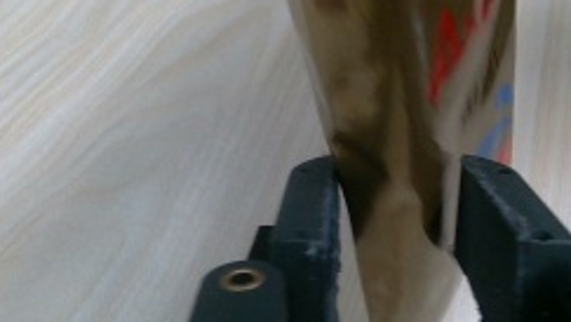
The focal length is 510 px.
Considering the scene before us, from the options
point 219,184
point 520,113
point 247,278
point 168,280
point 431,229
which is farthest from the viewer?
point 520,113

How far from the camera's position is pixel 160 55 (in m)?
0.215

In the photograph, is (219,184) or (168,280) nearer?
(168,280)

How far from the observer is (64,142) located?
0.187 meters

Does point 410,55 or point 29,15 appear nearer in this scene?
point 410,55

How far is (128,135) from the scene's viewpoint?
19.0 centimetres

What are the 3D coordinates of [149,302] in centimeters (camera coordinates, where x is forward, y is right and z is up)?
(15.5, -3.9, -4.1)

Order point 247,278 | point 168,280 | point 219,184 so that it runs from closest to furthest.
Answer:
point 247,278 < point 168,280 < point 219,184

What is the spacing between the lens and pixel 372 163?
0.083m

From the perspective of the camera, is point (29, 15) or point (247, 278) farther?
point (29, 15)

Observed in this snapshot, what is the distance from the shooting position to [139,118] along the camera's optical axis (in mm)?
195

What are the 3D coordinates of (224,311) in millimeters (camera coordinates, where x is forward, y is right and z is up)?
(64, -7, -18)

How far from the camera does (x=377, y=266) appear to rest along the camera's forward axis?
94 mm

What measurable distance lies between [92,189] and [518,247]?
0.143 meters

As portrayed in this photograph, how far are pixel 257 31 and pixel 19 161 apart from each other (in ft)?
0.345

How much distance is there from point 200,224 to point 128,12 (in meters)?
0.109

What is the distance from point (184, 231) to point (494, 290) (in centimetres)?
11.2

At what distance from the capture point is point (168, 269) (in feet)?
0.527

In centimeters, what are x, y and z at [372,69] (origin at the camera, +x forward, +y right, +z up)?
(7.4, 1.3, 1.3)

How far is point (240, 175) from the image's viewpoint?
18.3 cm

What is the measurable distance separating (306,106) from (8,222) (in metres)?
0.107

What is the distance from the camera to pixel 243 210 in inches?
6.86
